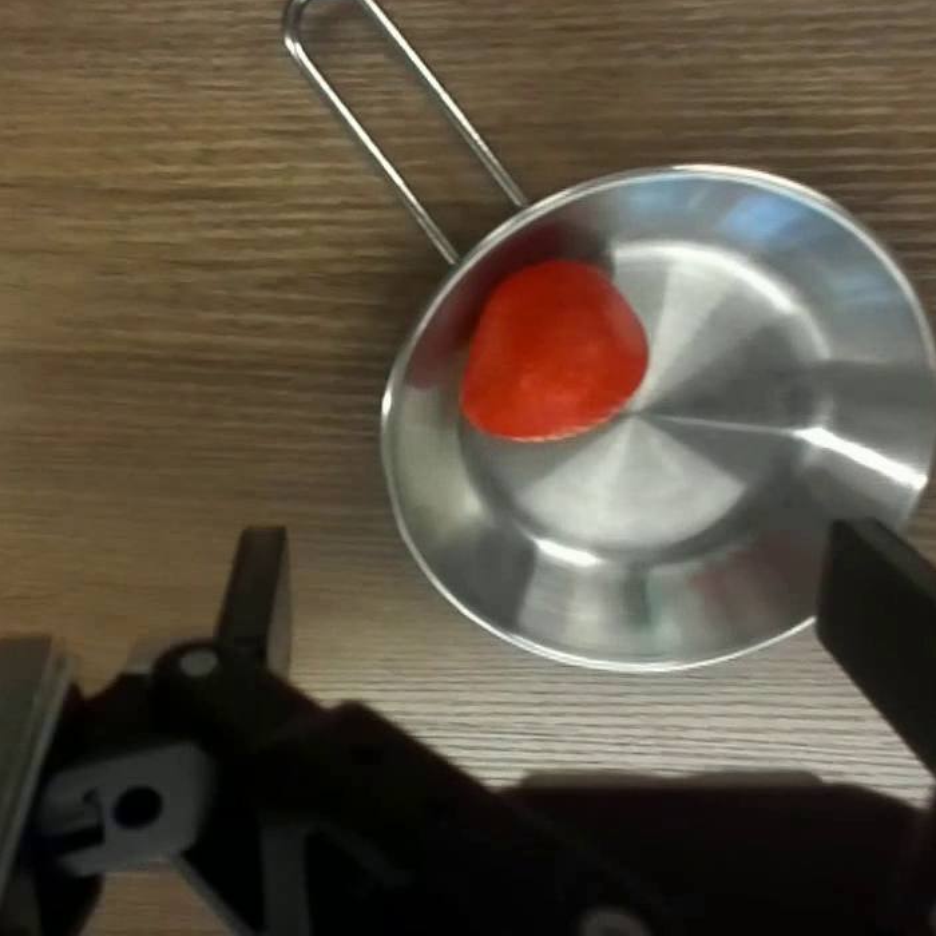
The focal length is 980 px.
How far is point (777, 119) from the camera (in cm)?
23.5
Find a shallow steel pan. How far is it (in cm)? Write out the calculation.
Location: (732, 488)
Edge pixels: (446, 595), (640, 169)
Size in pixels = sqrt((640 - 446)**2 + (595 - 169)**2) = 468 px
Real size ~ 12.1 cm
Distance from the camera = focal length * real size / size in pixels = 980 * 12.1 / 468 = 25.3 cm
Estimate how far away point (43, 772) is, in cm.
9.7
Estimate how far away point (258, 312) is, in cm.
26.4
